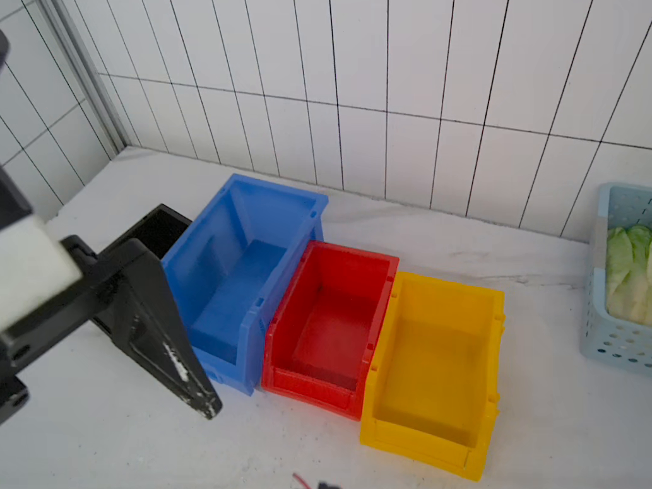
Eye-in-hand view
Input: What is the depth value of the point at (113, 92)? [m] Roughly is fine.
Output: 0.86 m
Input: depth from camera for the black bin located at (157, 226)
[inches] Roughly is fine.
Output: 25 in
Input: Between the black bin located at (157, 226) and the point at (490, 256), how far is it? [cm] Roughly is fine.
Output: 49 cm
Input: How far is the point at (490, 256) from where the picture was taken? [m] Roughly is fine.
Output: 0.61 m
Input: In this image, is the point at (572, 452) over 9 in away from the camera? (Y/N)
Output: Y
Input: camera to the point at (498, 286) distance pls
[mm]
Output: 572 mm
